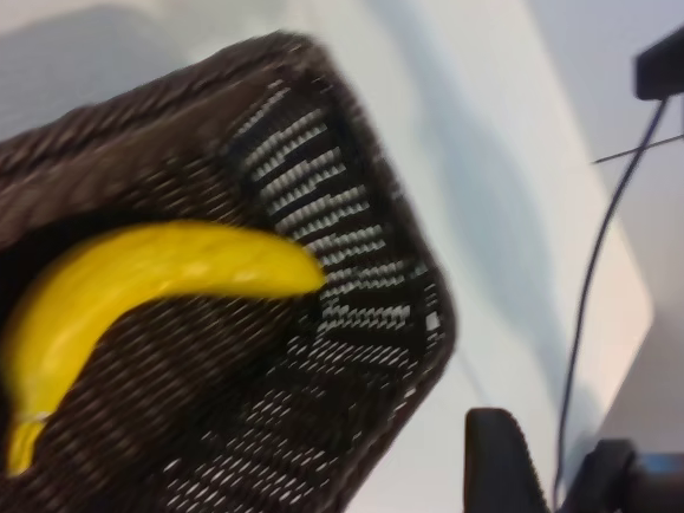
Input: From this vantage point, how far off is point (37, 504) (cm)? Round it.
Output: 23
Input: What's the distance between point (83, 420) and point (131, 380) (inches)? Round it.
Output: 1
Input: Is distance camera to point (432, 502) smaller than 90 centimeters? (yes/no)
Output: yes
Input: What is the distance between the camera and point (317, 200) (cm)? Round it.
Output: 30
